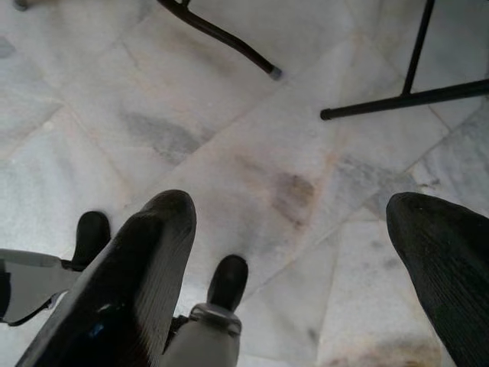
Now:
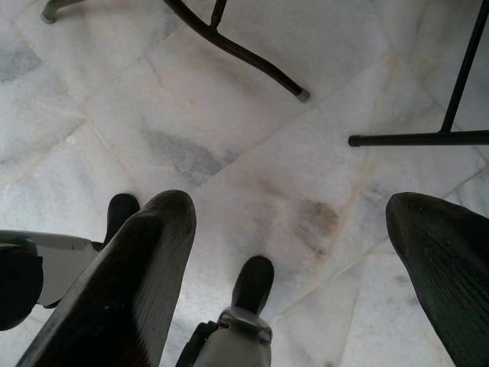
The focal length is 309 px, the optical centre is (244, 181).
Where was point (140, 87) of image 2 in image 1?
[116, 71]
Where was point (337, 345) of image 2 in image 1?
[318, 312]
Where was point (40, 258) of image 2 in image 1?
moved
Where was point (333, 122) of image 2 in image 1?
[305, 98]
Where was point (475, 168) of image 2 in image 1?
[440, 136]
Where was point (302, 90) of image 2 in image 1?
[274, 68]
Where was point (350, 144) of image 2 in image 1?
[322, 117]
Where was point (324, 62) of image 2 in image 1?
[294, 41]
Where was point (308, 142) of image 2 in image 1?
[282, 118]
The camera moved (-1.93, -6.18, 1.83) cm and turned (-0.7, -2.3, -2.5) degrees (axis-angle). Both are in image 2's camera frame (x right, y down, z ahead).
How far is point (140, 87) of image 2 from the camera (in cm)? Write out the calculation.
In image 1: (116, 71)
Lens distortion: small
With the camera's turn undone = (116, 71) rotated by (0.7, 2.3, 2.5) degrees = (135, 63)
Shift in y = 63 - 87 = -24 px
Pixels from centre = 63 - 181 = -118 px
Depth = (focal length × move down - pixels from centre × move ahead) / shift = (309 × (-6.18) - (-118) × 1.83) / (-24) = (-1909.62 - (-215.94)) / (-24) = -1693.68 / (-24) = 70.6 cm
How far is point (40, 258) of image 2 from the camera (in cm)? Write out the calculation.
In image 1: it moved, so can't triangulate
Depth ≈ 35.3 cm
